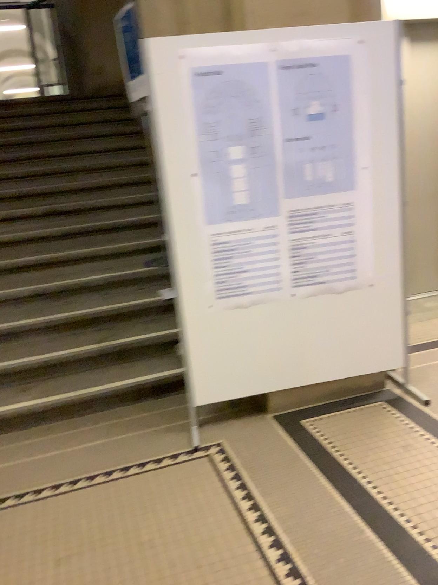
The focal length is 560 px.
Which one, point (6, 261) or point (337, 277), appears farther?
point (6, 261)

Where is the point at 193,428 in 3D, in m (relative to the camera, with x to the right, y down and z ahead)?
(-0.14, 0.70, 2.92)

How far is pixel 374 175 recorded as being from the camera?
2.88 metres

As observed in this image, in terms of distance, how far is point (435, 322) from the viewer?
4.14 metres

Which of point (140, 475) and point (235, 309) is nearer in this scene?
point (140, 475)

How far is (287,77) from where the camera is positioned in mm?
2672

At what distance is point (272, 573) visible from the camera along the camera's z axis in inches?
75.8

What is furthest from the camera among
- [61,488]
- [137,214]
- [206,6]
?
[137,214]

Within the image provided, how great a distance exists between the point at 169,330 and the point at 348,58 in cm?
191

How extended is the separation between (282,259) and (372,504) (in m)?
1.24

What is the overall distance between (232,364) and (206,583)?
1223mm

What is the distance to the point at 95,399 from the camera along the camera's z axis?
341 cm

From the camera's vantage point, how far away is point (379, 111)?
110 inches

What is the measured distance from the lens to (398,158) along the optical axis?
9.55 ft

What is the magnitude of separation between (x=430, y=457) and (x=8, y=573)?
178cm

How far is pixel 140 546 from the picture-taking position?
6.99 feet

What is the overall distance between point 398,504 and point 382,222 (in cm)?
142

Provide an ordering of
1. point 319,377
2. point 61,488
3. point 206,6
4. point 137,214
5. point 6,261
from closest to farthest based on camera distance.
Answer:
point 61,488 < point 206,6 < point 319,377 < point 6,261 < point 137,214

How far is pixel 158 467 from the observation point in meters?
2.67

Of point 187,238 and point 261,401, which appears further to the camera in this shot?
point 261,401

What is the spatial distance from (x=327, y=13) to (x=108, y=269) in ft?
7.67

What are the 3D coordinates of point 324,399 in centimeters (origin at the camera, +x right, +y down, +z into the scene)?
(59, 59, 314)

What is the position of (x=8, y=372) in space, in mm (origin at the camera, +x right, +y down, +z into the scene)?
(-1319, 502, 3537)
